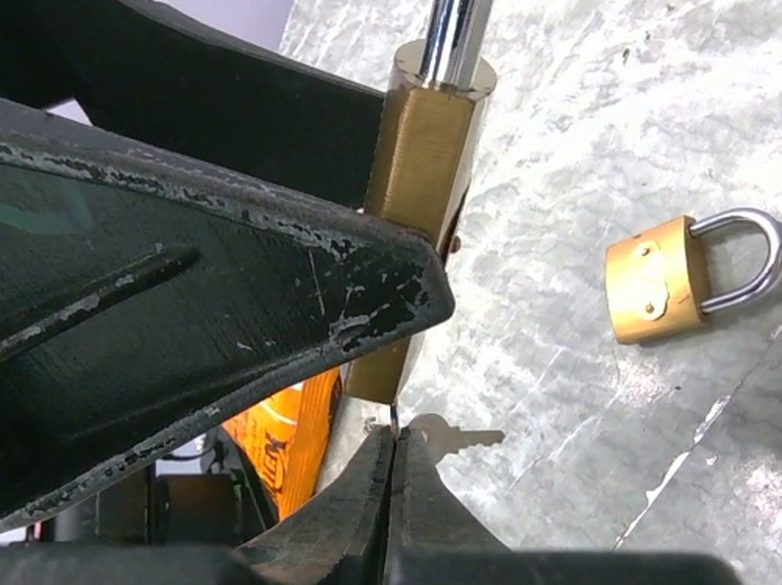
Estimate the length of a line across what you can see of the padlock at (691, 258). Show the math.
Real size ≈ 3.3 cm
Endpoints: (679, 219), (708, 314)
Apparent size = √((708 − 679)² + (314 − 219)²) = 99 px
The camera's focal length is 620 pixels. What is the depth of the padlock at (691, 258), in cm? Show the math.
Depth = focal length × real size ÷ apparent size = 620 × 3.3 ÷ 99 = 20.7 cm
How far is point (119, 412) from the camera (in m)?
0.10
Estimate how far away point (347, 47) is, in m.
0.43
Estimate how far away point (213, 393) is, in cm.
9.1
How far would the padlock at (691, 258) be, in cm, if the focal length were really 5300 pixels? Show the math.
Depth = focal length × real size ÷ apparent size = 5300 × 3.3 ÷ 99 = 176.7 cm
